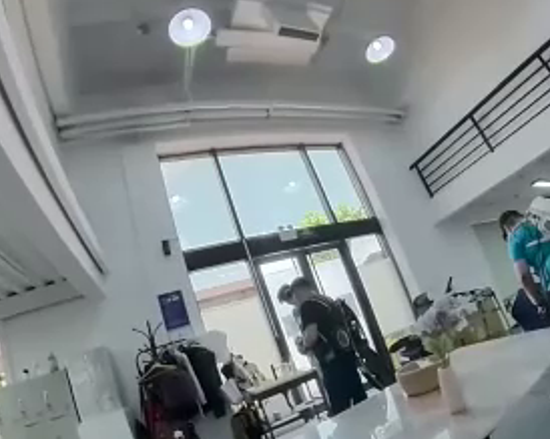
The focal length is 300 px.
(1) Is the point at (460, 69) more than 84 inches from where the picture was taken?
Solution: Yes.
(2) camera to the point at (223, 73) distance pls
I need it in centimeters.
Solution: It's about 523.7 centimeters away.
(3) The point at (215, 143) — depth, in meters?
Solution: It's 5.128 meters away.
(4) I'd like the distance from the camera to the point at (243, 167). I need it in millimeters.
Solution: Somewhere near 5308 millimeters.
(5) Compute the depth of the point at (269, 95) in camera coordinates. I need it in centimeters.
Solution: The depth is 551.5 centimeters.
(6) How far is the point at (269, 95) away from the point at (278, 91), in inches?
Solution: They're about 9.1 inches apart.
